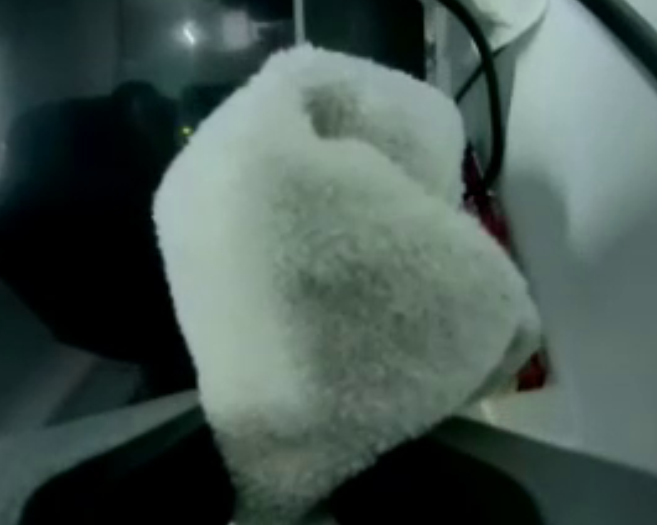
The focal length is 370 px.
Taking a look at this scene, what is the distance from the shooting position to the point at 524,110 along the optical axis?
17.4 centimetres

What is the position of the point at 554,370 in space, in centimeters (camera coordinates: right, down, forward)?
(11.1, 5.5, 17.3)

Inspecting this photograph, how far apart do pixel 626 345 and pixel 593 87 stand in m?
0.10

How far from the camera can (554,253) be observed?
16.8 cm

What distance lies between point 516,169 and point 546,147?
0.096ft

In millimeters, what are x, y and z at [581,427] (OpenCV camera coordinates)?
(114, 77, 151)

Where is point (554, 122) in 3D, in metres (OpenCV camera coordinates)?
(0.105, -0.062, 0.153)

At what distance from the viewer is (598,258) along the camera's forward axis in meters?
0.14

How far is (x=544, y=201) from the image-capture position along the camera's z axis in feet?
0.56

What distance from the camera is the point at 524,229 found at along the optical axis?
192mm

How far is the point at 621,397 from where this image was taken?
0.417 ft

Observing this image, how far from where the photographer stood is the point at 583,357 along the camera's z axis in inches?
5.92

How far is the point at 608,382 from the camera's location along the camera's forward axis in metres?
0.13

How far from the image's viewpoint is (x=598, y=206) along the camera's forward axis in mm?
134

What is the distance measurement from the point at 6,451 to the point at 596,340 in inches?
7.62
